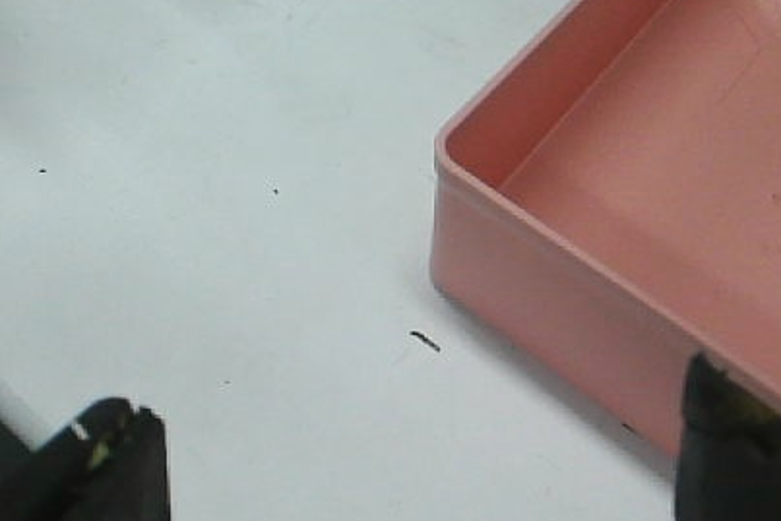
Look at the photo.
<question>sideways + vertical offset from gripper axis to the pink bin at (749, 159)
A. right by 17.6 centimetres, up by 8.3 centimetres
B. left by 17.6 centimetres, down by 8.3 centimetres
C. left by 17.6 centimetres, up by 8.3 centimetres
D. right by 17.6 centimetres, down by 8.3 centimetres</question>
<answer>D</answer>
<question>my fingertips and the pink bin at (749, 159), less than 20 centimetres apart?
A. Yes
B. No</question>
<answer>B</answer>
